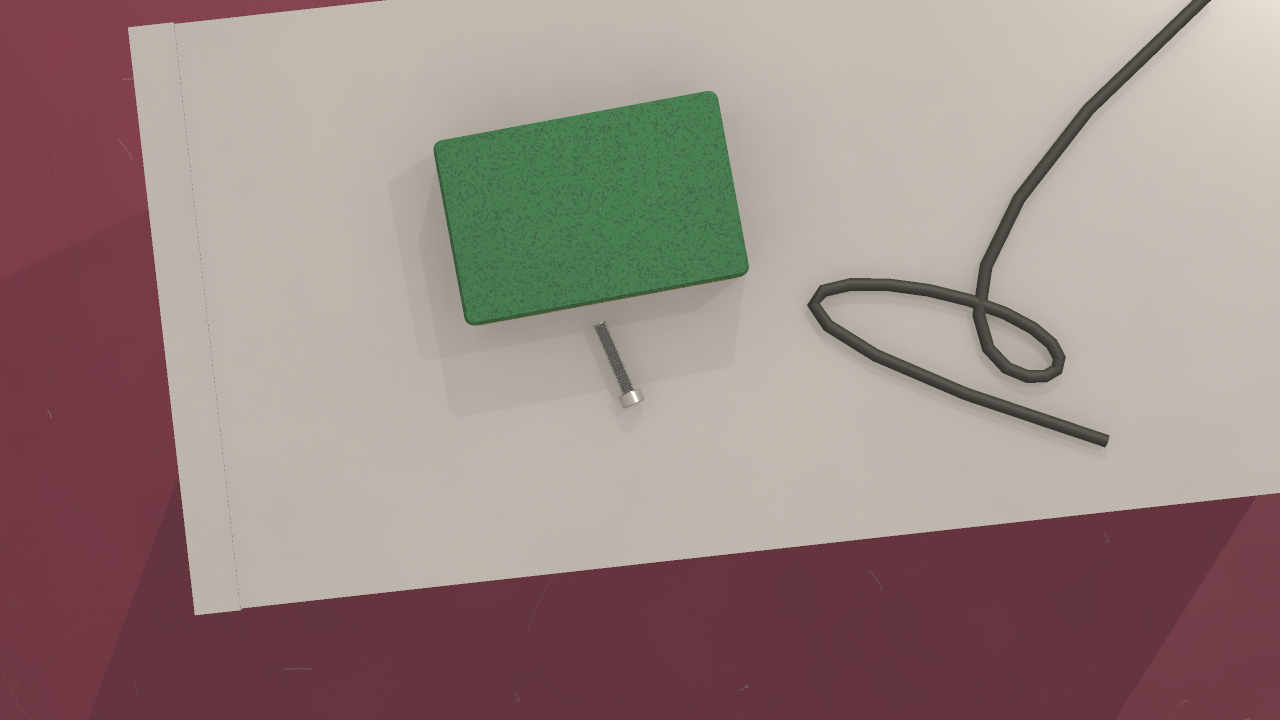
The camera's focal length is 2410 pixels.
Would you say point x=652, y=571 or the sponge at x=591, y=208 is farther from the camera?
point x=652, y=571
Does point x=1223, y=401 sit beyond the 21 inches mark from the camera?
yes
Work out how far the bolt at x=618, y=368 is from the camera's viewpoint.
31.0 inches
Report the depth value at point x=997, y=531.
47.8 inches
